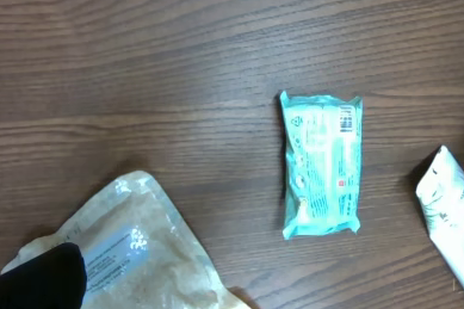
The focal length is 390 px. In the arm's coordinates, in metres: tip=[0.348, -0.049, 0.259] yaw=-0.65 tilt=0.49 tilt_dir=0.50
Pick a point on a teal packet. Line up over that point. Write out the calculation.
Teal packet: pixel (322, 119)
Spot straight below the gripper: (218, 162)
Offset right in the image ≈ 0.090 m
Offset up in the image ≈ 0.038 m
Image right, in the arm's axes = (cos(yaw), sin(yaw)) = (cos(-0.65), sin(-0.65)) = (0.796, -0.605)
Image up, in the arm's axes = (-sin(yaw), cos(yaw)) = (0.605, 0.796)
Move = offset right * image right + offset up * image up = 0.090 * (0.796, -0.605) + 0.038 * (0.605, 0.796) = (0.095, -0.024) m
Target = tip + move = (0.348, -0.049) + (0.095, -0.024) = (0.443, -0.073) m
Distance to move = sqrt(0.095^2 + (-0.024)^2) = 0.098 m
Lined up before the move (within 0.02 m)? 0.098 >= 0.02, so no
